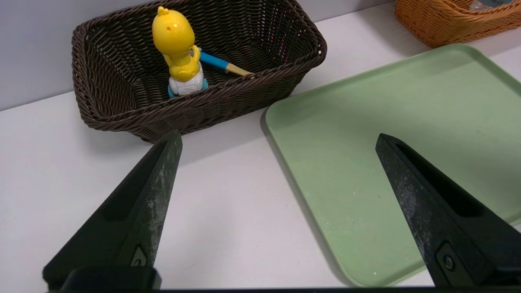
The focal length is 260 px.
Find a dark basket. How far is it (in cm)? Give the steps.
Pixel: (228, 97)
Edge pixels: (74, 93), (316, 27)
Span in pixels = √((316 - 74)² + (93 - 27)²) = 251 px
True span ≈ 30.1 cm
Depth = focal length × true span / span in pixels = 260 × 30.1 / 251 = 31.2 cm
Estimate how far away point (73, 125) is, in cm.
40.4
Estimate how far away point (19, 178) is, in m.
0.359
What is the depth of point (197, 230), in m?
0.310
